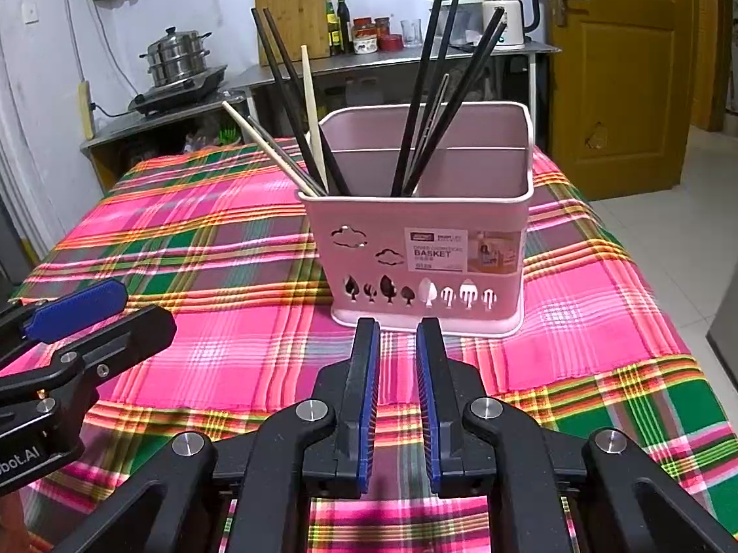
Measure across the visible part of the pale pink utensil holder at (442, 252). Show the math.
Real size ~ 13.6 cm
Edge pixels: (308, 216), (527, 219)
Size in the image = sqrt((527 - 308)**2 + (219 - 216)**2) = 219 px
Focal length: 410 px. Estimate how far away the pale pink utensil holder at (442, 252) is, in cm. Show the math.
Depth = focal length * real size / size in the image = 410 * 13.6 / 219 = 25.5 cm
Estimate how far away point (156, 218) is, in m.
0.496
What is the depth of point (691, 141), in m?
2.228
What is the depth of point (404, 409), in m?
0.231
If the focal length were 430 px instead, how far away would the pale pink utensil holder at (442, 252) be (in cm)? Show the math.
Depth = focal length * real size / size in the image = 430 * 13.6 / 219 = 26.7 cm
